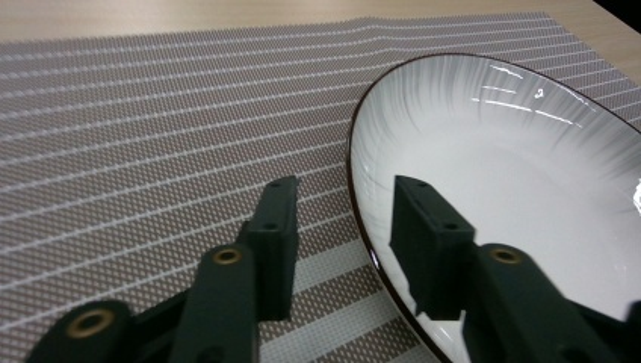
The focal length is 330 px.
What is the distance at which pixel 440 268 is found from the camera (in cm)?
7.2

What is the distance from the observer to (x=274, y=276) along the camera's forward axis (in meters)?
0.076

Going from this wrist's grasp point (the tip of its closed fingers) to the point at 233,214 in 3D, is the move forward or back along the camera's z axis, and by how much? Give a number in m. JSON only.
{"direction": "forward", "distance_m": 0.026}

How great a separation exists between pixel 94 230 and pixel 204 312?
3.77 inches

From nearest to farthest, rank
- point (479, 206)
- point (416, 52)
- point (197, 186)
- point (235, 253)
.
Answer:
point (235, 253) < point (197, 186) < point (479, 206) < point (416, 52)

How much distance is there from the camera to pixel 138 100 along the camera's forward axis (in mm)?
163

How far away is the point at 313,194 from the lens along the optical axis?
153 mm

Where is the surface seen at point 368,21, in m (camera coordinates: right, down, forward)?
(0.037, -0.124, 0.253)

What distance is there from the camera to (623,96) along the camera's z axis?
0.895 ft

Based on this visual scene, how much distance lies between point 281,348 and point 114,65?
0.537 ft

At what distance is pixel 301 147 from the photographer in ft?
0.549

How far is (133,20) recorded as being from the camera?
19.6 cm

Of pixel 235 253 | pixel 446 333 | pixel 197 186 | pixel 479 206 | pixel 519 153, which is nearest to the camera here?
pixel 235 253

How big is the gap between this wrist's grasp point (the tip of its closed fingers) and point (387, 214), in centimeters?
4.2

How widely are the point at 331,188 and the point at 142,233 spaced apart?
8.2 cm

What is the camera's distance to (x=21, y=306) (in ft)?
0.346

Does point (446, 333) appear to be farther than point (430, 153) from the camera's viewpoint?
No

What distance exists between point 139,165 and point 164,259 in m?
0.046

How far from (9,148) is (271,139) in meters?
0.108

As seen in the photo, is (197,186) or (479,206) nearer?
(197,186)

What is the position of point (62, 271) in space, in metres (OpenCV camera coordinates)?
(-0.090, 0.031, 0.113)

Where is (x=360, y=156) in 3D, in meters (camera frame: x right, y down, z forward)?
(0.017, -0.011, 0.141)

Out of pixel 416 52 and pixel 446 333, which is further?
pixel 416 52

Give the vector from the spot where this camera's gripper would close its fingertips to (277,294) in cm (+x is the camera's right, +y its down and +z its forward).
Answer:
(-2.0, 1.9, -3.6)

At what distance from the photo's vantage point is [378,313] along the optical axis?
0.421 ft

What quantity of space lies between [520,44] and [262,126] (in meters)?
0.255

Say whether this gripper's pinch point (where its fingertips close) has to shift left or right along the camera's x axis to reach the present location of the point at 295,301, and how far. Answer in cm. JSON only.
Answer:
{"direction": "left", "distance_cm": 1.9}
